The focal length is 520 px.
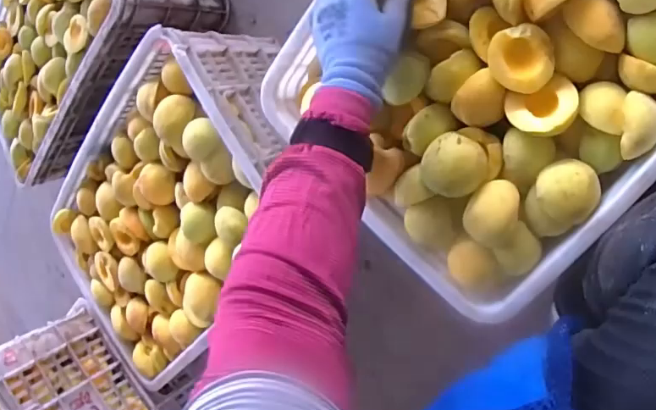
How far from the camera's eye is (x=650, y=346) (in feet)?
0.902

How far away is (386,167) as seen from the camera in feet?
1.679

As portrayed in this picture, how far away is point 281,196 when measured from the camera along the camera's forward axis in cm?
38.6

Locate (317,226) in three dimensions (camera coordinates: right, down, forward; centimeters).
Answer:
(-0.8, 1.5, 37.5)

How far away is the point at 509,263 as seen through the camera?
18.80 inches

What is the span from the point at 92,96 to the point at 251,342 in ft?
2.259

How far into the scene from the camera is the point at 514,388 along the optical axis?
11.58 inches

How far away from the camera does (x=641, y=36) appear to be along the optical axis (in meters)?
0.367

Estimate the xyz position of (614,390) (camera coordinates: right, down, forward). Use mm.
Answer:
(179, 133, 297)

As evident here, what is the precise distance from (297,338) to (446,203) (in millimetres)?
235

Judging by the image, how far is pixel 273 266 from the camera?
354mm

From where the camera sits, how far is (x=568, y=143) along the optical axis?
0.447 metres

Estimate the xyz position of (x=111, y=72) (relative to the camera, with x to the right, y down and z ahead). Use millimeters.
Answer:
(-384, -198, 815)

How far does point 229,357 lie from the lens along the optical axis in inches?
12.28
